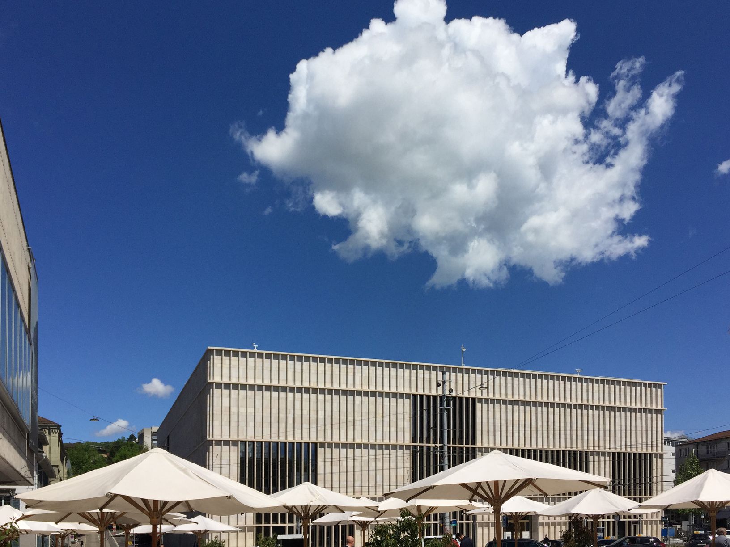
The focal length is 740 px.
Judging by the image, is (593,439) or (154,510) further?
(593,439)

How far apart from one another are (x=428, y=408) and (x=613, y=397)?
15.1 metres

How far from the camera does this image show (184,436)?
57.4m

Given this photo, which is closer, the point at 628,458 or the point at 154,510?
the point at 154,510

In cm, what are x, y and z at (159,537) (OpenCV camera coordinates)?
(-542, 699, 1966)

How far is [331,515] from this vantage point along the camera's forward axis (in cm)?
2520

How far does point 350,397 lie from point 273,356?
5.62m

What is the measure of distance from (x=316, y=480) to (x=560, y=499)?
18463mm

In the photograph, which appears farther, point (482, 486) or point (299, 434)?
point (299, 434)

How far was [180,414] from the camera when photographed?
6150 centimetres

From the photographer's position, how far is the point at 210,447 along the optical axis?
4294 centimetres

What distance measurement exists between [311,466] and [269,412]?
13.7ft

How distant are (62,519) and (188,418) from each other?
1663 inches

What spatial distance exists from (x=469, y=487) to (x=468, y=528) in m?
39.6

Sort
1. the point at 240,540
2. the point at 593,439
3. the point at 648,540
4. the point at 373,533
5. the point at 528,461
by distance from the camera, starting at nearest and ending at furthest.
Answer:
the point at 528,461, the point at 373,533, the point at 648,540, the point at 240,540, the point at 593,439

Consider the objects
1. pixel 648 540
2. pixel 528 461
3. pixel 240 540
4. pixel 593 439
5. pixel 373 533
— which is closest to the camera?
pixel 528 461

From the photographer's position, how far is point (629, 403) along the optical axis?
5503 cm

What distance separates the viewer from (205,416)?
44.4 m

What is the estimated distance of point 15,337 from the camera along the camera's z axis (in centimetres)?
2017

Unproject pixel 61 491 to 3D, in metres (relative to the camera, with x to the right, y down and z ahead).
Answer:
(-3.79, 2.72, 9.29)

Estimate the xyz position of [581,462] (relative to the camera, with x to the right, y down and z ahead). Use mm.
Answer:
(15225, 13308, 52250)

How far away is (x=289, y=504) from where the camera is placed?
16.7m

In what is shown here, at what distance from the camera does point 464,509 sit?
67.6 ft
